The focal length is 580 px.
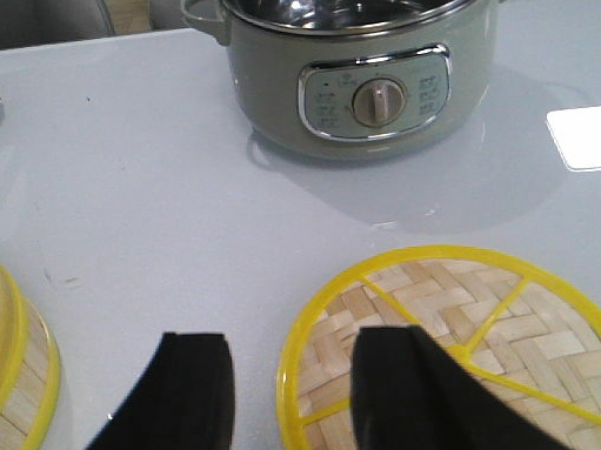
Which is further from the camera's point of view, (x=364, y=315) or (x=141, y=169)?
(x=141, y=169)

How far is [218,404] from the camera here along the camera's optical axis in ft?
0.287

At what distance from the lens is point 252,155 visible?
0.561m

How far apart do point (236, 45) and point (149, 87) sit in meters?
0.219

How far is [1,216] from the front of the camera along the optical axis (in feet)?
1.775

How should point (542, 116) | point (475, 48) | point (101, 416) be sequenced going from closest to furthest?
point (101, 416), point (475, 48), point (542, 116)

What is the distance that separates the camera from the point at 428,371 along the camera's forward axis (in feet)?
0.313

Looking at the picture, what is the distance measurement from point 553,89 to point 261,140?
290mm

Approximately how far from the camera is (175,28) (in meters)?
0.799

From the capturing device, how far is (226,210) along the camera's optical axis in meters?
0.514

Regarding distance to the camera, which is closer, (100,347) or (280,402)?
(280,402)

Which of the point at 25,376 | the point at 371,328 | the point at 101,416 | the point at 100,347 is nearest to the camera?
the point at 371,328

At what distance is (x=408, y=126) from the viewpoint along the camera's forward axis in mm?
474

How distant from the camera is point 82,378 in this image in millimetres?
416

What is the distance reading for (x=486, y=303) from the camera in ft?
1.265

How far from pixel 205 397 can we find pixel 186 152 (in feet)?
1.667

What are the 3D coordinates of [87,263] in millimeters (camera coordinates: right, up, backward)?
(-181, -33, -490)

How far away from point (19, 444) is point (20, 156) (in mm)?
334

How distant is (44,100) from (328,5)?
1.140 feet

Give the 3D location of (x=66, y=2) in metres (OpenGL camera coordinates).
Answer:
(-0.316, 0.300, -0.772)

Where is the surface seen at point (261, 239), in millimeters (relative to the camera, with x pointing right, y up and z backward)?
(-33, -12, -488)

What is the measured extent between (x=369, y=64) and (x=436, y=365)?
1.203 ft

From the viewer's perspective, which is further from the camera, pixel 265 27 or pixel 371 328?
pixel 265 27
